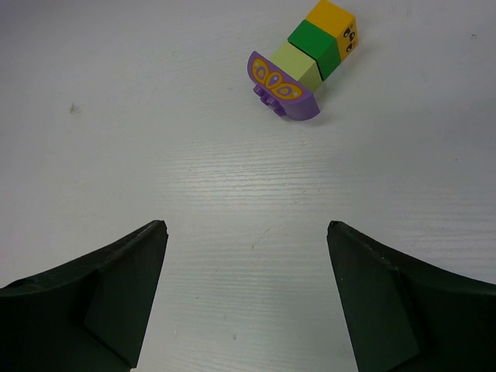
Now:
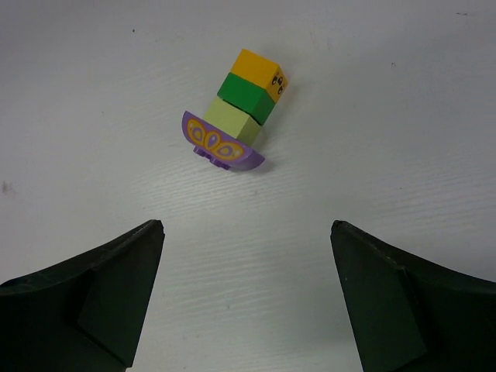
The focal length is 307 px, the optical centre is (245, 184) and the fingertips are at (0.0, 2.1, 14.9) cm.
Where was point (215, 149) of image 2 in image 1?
[275, 89]
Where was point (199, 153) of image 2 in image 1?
[259, 92]
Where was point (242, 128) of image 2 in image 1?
[306, 72]
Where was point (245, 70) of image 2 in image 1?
[319, 19]
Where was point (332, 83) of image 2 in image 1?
[404, 48]
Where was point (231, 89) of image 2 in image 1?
[302, 35]
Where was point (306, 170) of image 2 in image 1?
[360, 129]
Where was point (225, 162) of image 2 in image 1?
[281, 103]
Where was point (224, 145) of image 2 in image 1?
[284, 85]
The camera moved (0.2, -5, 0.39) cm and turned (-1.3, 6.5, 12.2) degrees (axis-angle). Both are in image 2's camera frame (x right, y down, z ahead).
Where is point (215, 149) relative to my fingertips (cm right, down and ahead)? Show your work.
Match in image 1: (275, 89)
Lens distortion: small
Corrected for the turn = (275, 89) rotated by (1.3, -6.5, -12.2) degrees = (219, 81)
Shift in y = 81 - 149 = -68 px
Pixels from centre = 81 - 184 = -103 px
Depth = (focal length · move down - pixels from centre · move ahead) / shift = (307 · (-5) - (-103) · 0.39) / (-68) = (-1535 - (-40.17)) / (-68) = -1494.83 / (-68) = 22.0 cm
Right of the camera = (x - centre x) · depth / focal length = (215 - 245) · 22.0 / 307 = -2.1 cm
Down from the camera = (y - centre y) · depth / focal length = (149 - 184) · 22.0 / 307 = -2.5 cm
From the fingertips = (right, down, depth) - fingertips = (-2.1, -2.5, 22.0) - (0.0, 2.1, 14.9) = (-2.1, -4.6, 7.1) cm
Between the fingers? no
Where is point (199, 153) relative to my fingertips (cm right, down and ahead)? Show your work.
Match in image 1: (259, 92)
Lens distortion: small
Corrected for the turn = (259, 92) rotated by (1.3, -6.5, -12.2) degrees = (204, 87)
Shift in y = 87 - 153 = -66 px
Pixels from centre = 87 - 184 = -97 px
Depth = (focal length · move down - pixels from centre · move ahead) / shift = (307 · (-5) - (-97) · 0.39) / (-66) = (-1535 - (-37.83)) / (-66) = -1497.17 / (-66) = 22.7 cm
Right of the camera = (x - centre x) · depth / focal length = (199 - 245) · 22.7 / 307 = -3.4 cm
Down from the camera = (y - centre y) · depth / focal length = (153 - 184) · 22.7 / 307 = -2.3 cm
From the fingertips = (right, down, depth) - fingertips = (-3.4, -2.3, 22.7) - (0.0, 2.1, 14.9) = (-3.4, -4.4, 7.8) cm
Between the fingers? no
